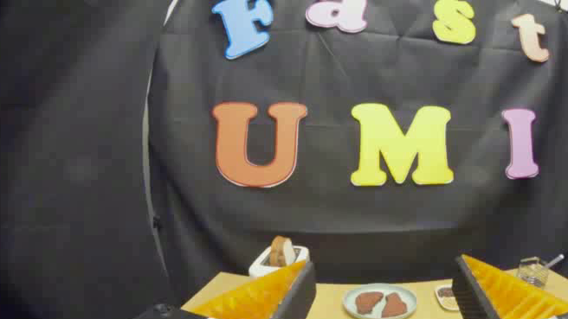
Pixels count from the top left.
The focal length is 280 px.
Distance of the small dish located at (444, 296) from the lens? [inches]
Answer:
Roughly 23.7 in
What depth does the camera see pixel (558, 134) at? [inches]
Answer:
Roughly 27.5 in
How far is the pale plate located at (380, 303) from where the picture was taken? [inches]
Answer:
Roughly 24.7 in
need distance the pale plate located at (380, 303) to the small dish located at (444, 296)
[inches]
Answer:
Roughly 7.2 in
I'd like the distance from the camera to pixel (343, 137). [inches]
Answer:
Roughly 34.1 in
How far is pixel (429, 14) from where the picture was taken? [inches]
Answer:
Roughly 31.9 in
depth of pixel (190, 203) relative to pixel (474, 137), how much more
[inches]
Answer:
Roughly 6.1 in
